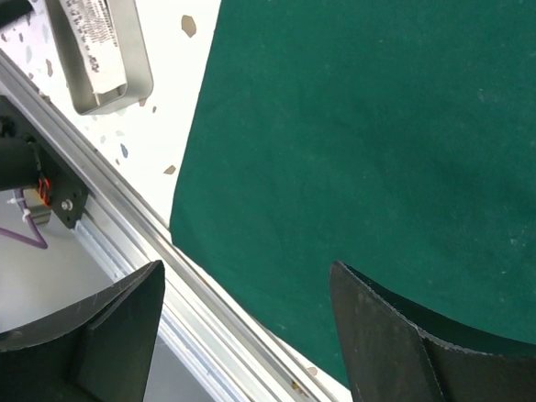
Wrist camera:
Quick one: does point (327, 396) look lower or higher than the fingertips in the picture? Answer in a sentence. Point (327, 396) is lower in the picture.
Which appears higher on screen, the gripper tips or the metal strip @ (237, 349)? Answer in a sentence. The gripper tips are higher in the photo.
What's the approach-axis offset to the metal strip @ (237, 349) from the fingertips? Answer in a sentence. The forward offset of the metal strip @ (237, 349) from the gripper's fingertips along the tool axis is 5.1 cm.
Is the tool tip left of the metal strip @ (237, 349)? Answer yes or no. No.
